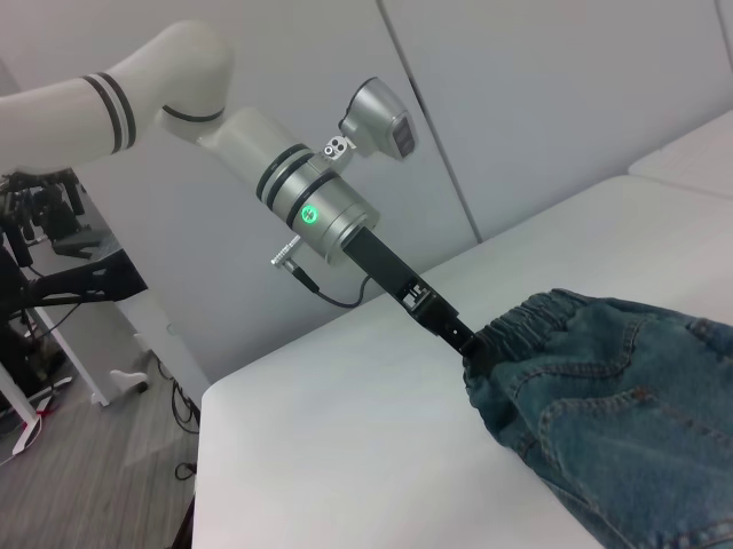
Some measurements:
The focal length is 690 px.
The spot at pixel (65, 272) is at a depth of 149.3 cm.
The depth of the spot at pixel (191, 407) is 185.0 cm.
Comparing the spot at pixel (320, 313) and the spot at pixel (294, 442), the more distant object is the spot at pixel (320, 313).
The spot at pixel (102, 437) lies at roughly 268.4 cm from the camera.
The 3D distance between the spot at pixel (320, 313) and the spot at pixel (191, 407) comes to 110.2 cm.
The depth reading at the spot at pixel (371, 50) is 76.8 cm.
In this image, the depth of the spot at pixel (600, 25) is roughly 81.0 cm.
